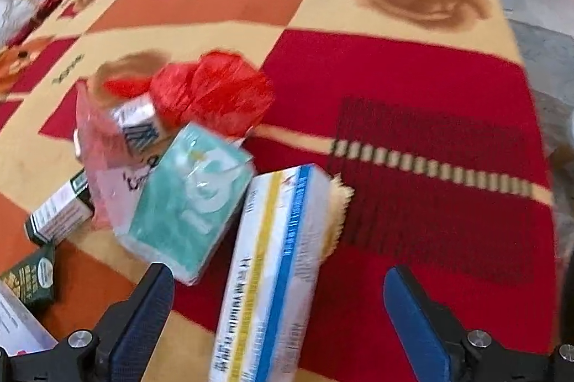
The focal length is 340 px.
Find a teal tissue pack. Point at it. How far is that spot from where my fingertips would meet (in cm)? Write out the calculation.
Where the fingertips would meet: pixel (276, 276), depth: about 12.9 cm
Teal tissue pack: pixel (189, 199), depth: about 17.5 cm
Forward = object depth - fingertip depth = 17.5 - 12.9 = 4.6 cm
Right of the fingertips: about -4.5 cm
Down from the fingertips: about -2.8 cm
Distance = sqrt(forward^2 + right^2 + down^2) = sqrt(4.6^2 + (-4.5)^2 + (-2.8)^2) = 7.0 cm
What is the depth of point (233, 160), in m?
0.17
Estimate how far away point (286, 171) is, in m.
0.17
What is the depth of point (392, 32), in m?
0.28
